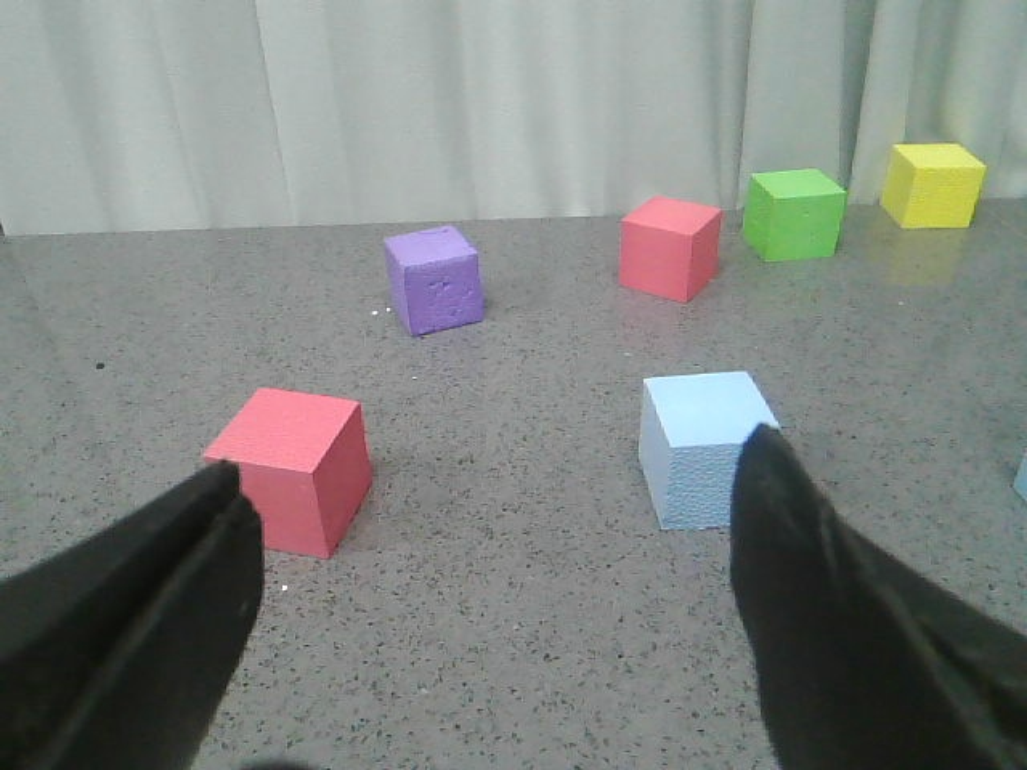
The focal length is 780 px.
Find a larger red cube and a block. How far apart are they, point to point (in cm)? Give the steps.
Larger red cube: pixel (668, 236), depth ≈ 60.7 cm
Block: pixel (297, 445), depth ≈ 40.0 cm
Gap across the image ≈ 26.6 cm
Depth gap = 60.7 - 40.0 = 20.7 cm
Distance = sqrt(gap across the image^2 + depth gap^2) = sqrt(26.6^2 + 20.7^2) = 33.7 cm
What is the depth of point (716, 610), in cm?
38.0
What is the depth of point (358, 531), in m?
0.432
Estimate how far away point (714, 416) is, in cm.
41.1
